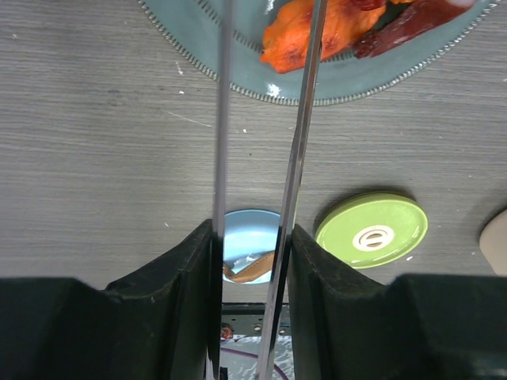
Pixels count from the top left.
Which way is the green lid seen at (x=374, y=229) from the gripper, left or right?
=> Right
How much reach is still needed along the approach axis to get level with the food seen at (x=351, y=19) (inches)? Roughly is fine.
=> 4 in
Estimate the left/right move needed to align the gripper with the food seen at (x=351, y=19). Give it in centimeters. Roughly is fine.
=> 5 cm to the right
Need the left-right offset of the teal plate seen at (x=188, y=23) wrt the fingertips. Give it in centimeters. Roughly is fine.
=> 3 cm to the left
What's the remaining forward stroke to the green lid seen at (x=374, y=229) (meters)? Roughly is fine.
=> 0.09 m
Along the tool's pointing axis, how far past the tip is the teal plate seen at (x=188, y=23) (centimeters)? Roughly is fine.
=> 10 cm
